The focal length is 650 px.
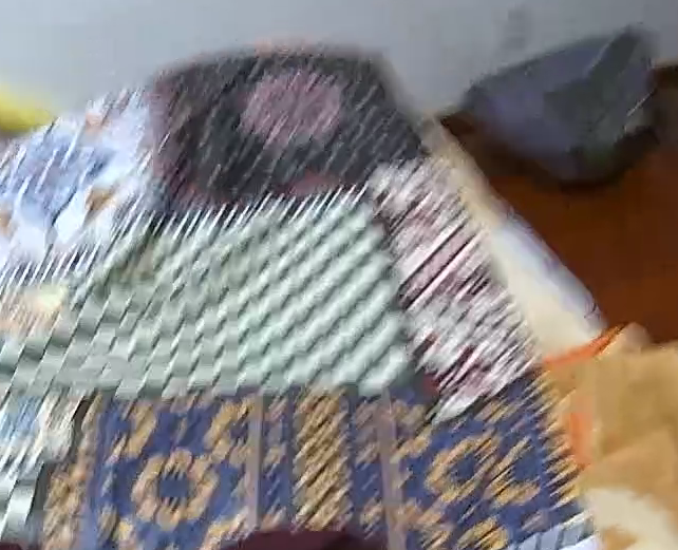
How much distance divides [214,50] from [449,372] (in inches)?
45.03

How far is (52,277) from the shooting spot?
1.617 feet

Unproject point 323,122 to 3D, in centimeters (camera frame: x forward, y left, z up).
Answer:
(61.6, 1.0, 14.6)

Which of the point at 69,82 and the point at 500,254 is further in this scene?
the point at 69,82

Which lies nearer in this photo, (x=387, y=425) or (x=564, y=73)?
(x=387, y=425)

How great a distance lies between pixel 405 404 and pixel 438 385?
0.081 ft

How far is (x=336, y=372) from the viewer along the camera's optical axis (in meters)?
0.401

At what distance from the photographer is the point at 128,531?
0.303 m

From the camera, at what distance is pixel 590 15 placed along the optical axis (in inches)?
60.98

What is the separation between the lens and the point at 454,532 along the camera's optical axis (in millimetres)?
267

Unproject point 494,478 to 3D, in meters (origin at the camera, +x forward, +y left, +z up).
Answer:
(0.277, -0.072, -0.086)

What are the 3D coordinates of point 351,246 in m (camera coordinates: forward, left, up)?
(0.502, -0.010, 0.022)

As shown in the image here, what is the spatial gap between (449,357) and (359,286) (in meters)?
0.096

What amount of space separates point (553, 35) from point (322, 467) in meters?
1.544

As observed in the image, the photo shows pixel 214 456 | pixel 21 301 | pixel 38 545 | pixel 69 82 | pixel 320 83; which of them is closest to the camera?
pixel 38 545

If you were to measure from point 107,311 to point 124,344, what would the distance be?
4.3 centimetres

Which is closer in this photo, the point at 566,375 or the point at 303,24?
the point at 566,375

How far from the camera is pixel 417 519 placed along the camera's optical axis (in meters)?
0.295

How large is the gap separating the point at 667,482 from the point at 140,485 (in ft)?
0.880

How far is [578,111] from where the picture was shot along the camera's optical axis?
1290mm

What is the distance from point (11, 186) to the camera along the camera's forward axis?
567 millimetres

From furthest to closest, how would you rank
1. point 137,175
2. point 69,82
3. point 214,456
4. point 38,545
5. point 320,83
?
point 69,82, point 320,83, point 137,175, point 214,456, point 38,545

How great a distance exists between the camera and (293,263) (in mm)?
494
